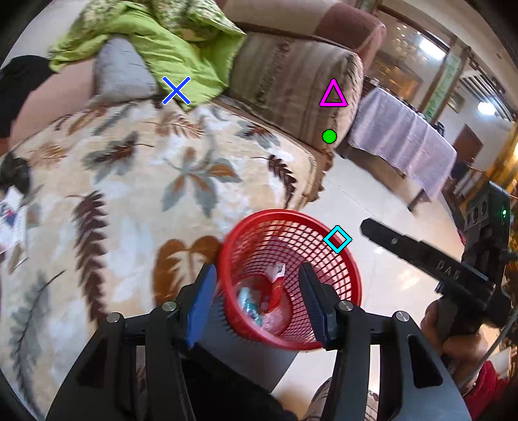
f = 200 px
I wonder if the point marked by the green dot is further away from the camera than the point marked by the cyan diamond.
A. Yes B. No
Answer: A. Yes
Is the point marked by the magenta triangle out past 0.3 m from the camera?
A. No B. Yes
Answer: B. Yes
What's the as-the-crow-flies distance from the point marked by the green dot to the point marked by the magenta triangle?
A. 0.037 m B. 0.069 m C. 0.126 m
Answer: C. 0.126 m
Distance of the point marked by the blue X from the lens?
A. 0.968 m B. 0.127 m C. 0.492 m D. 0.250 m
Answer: C. 0.492 m
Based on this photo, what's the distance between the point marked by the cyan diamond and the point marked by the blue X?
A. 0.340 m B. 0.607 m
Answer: B. 0.607 m
